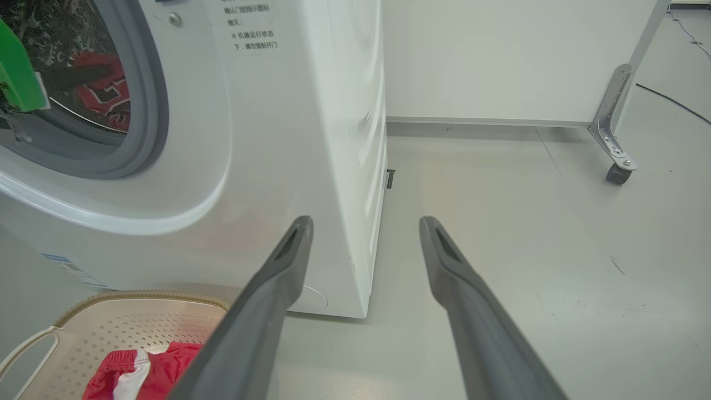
Question: Which one is closer to the lens, the surface at (89, 318) or the surface at (550, 16), in this image?
(a) the surface at (89, 318) (b) the surface at (550, 16)
Answer: (a) the surface at (89, 318)

Question: How long would a straight line from the white wall seen at (516, 56) to the metal caster leg seen at (608, 100) be?
(a) 79.0 centimeters (b) 26.1 centimeters (c) 137.4 centimeters (d) 45.4 centimeters
Answer: (b) 26.1 centimeters

Question: Compute the depth of the white wall seen at (516, 56) in camera coordinates.
(a) 62.5 centimeters (b) 96.7 centimeters
Answer: (a) 62.5 centimeters

Question: Next: the metal caster leg seen at (608, 100) or the surface at (593, 307), which is closer to the camera?
(a) the metal caster leg seen at (608, 100) (b) the surface at (593, 307)
Answer: (b) the surface at (593, 307)

Question: Which is closer to the camera if you compare the surface at (345, 316) and the surface at (463, 170)?
(a) the surface at (463, 170) (b) the surface at (345, 316)
Answer: (b) the surface at (345, 316)

Question: How far is the surface at (89, 318) to the surface at (593, 307)?
(a) 74.5 centimeters (b) 152.7 centimeters
Answer: (a) 74.5 centimeters

Question: Quick one: depth of the surface at (151, 151)?
(a) 6.1 centimeters (b) 12.5 centimeters (c) 25.7 centimeters
Answer: (c) 25.7 centimeters

Question: From the viewpoint of this shot, is the surface at (341, 215) under 40 centimeters away?
(a) Yes (b) No
Answer: (a) Yes

